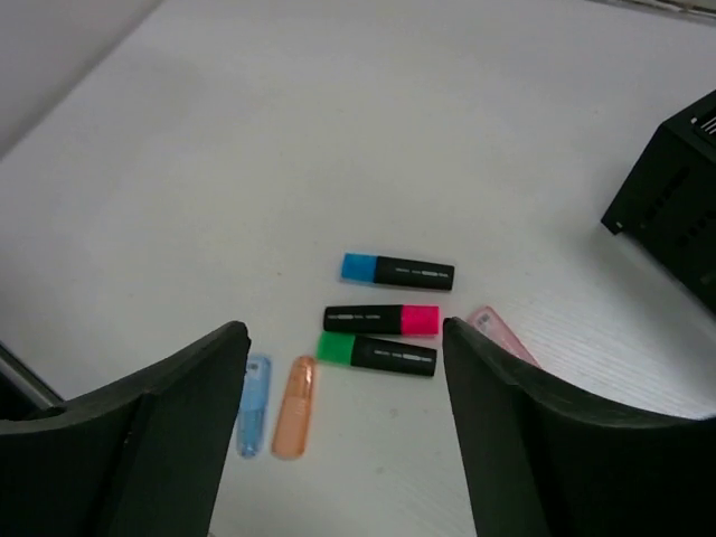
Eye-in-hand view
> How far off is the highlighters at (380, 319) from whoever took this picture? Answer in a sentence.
Its depth is about 39.1cm.
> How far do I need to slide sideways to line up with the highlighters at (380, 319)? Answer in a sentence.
It comes to 2.4cm to the right.
